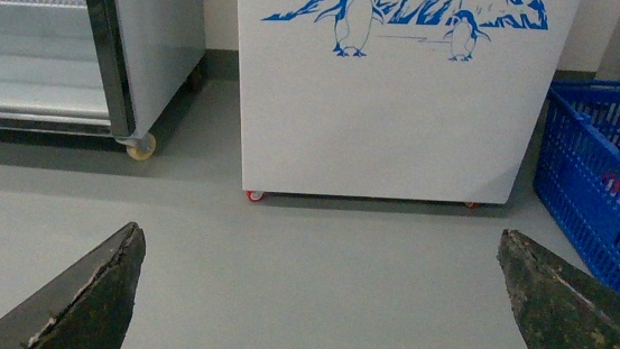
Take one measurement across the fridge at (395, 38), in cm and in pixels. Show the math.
Physical span ≈ 48.1 cm
Edges: (239, 38), (565, 38)
Span in the image = 565 − 239 = 326 px
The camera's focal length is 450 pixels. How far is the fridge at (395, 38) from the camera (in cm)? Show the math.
Distance = focal length × physical span / span in the image = 450 × 48.1 / 326 = 66.4 cm
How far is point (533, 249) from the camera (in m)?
0.09
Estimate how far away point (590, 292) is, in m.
0.08
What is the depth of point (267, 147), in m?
0.79
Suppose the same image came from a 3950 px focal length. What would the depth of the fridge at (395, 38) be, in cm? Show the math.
Distance = focal length × physical span / span in the image = 3950 × 48.1 / 326 = 582.8 cm
